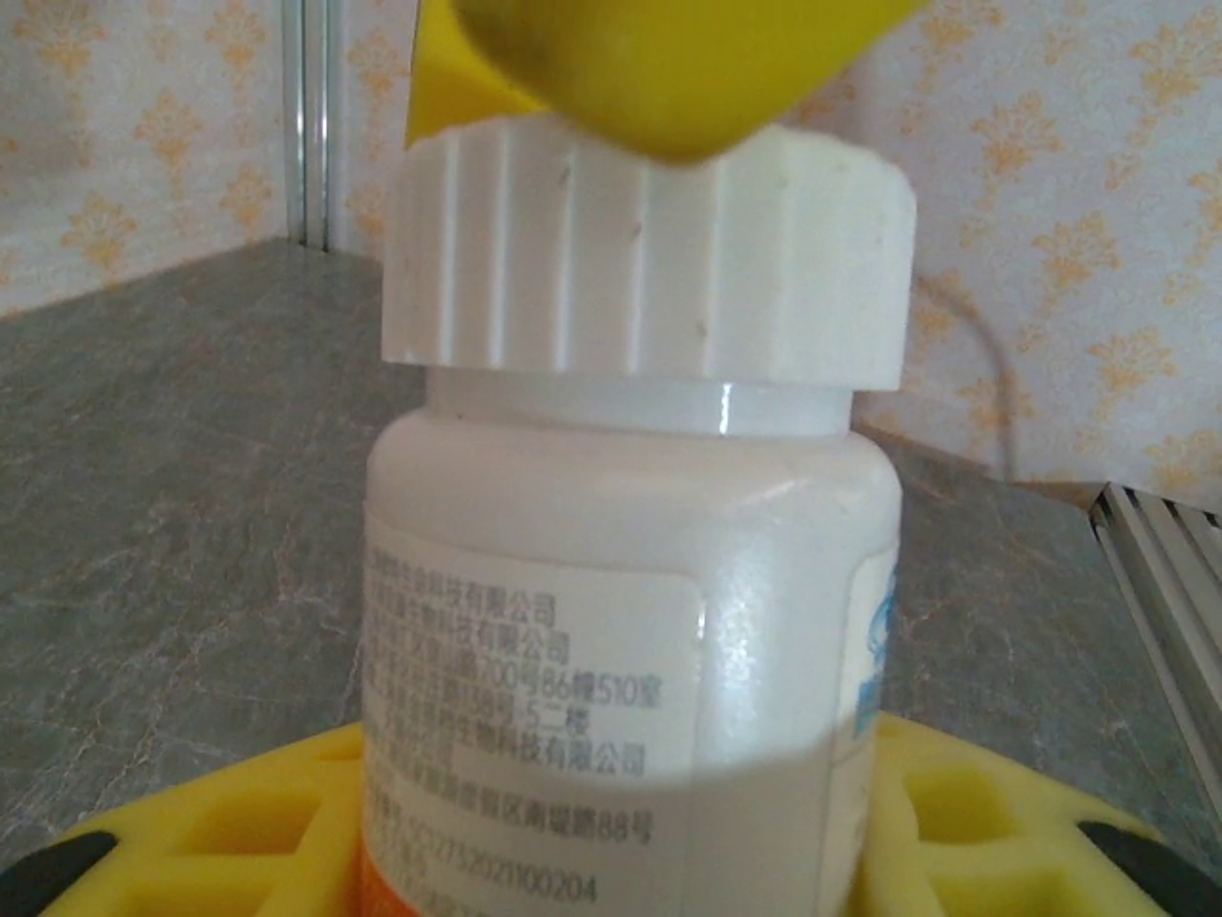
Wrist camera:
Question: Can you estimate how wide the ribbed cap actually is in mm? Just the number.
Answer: 14

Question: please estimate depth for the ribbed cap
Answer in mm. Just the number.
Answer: 50

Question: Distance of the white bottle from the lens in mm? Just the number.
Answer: 49

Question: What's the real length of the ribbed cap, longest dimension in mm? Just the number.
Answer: 41

